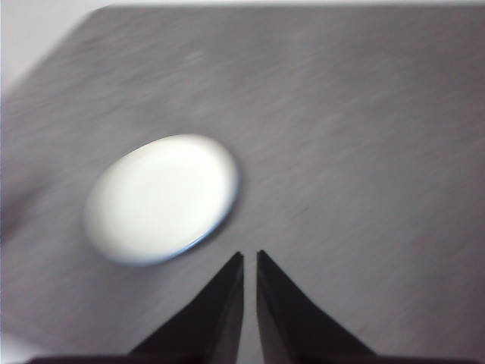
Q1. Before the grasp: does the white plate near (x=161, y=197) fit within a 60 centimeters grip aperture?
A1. yes

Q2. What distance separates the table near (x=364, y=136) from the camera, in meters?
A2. about 0.545 meters

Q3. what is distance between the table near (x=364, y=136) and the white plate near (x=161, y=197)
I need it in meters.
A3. about 0.334 meters

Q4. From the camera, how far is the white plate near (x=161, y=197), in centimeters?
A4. about 53.1 centimeters

